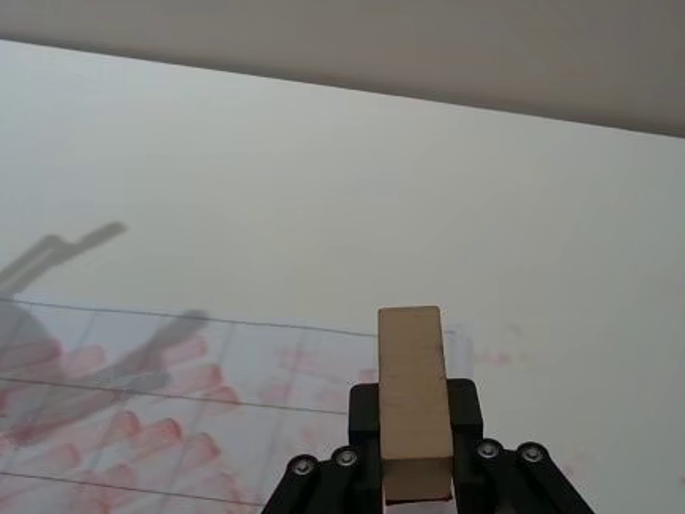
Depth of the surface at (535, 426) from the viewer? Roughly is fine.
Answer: 25 centimetres
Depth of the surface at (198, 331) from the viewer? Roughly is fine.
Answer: 29 centimetres
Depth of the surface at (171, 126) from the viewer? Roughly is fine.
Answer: 38 centimetres
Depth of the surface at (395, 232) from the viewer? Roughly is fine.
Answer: 32 centimetres
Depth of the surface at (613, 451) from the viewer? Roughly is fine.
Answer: 24 centimetres
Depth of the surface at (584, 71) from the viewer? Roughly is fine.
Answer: 37 centimetres
